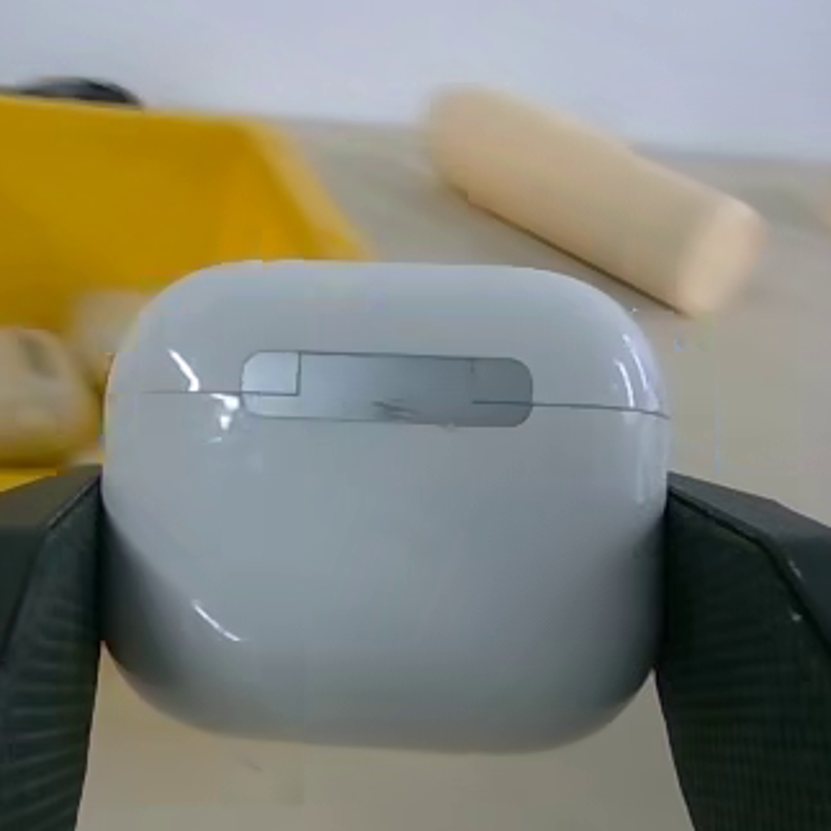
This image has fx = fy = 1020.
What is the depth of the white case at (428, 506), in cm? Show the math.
Real size: about 4.9 cm
Opposite edges: (103, 495), (658, 515)
Size in pixels = sqrt((658 - 103)^2 + (515 - 495)^2) = 555 px
Distance = focal length * real size / size in pixels = 1020 * 4.9 / 555 = 9.0 cm
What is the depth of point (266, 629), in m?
0.087
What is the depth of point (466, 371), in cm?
8.7
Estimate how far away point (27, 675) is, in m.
0.069
